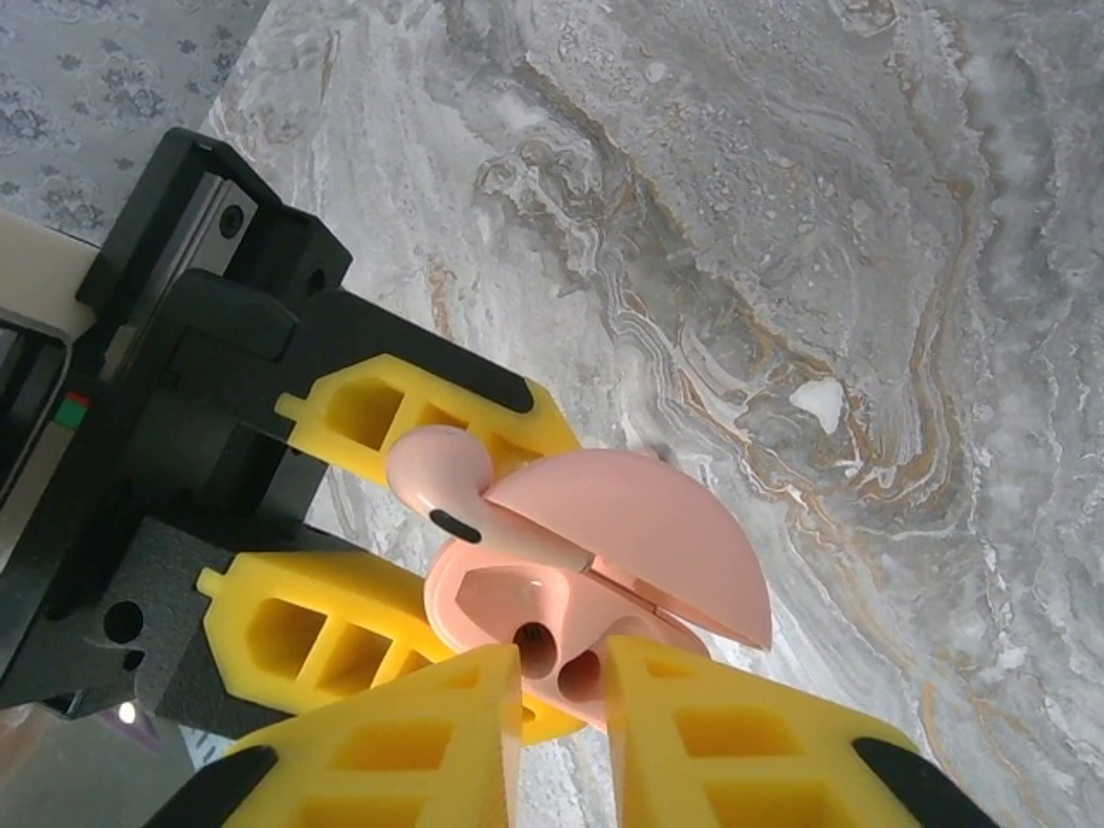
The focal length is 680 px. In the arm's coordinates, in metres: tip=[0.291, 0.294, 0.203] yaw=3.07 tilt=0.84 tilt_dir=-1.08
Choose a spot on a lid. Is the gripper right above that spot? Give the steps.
Lid: at (652, 549)
Going straight down, the gripper lands at: (594, 661)
Gap right in the image: about 0.014 m
Gap up in the image: about 0.016 m
Image right, in the arm's axes = (cos(yaw), sin(yaw)) = (cos(3.07), sin(3.07)) = (-0.997, 0.072)
Image up, in the arm's axes = (-sin(yaw), cos(yaw)) = (-0.072, -0.997)
Move = gap right * image right + gap up * image up = 0.014 * (-0.997, 0.072) + 0.016 * (-0.072, -0.997) = (-0.015, -0.015) m
Target = tip + move = (0.291, 0.294) + (-0.015, -0.015) = (0.276, 0.279) m
Distance to move = sqrt((-0.015)^2 + (-0.015)^2) = 0.021 m
Lined up (within 0.02 m)? 0.021 >= 0.02, so no
